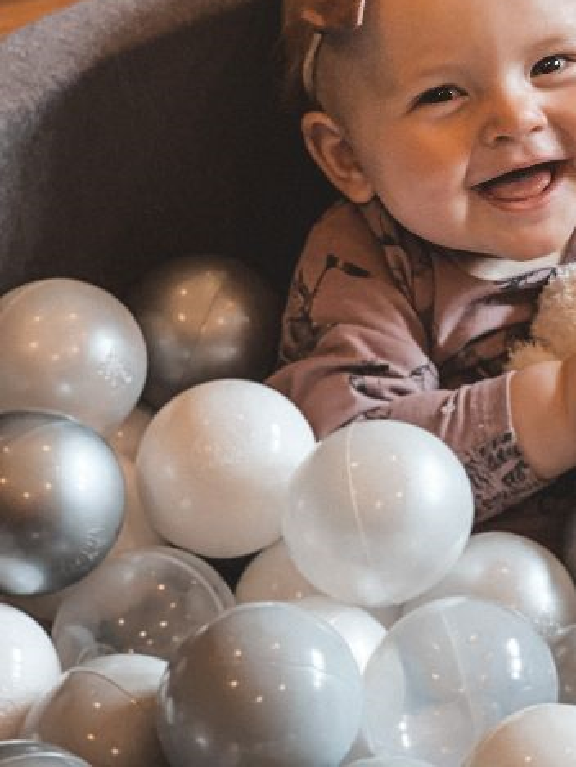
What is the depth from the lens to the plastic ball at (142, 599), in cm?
117.5
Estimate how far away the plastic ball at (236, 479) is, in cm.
120.6
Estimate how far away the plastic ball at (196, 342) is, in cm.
131.9
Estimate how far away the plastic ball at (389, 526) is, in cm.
115.6
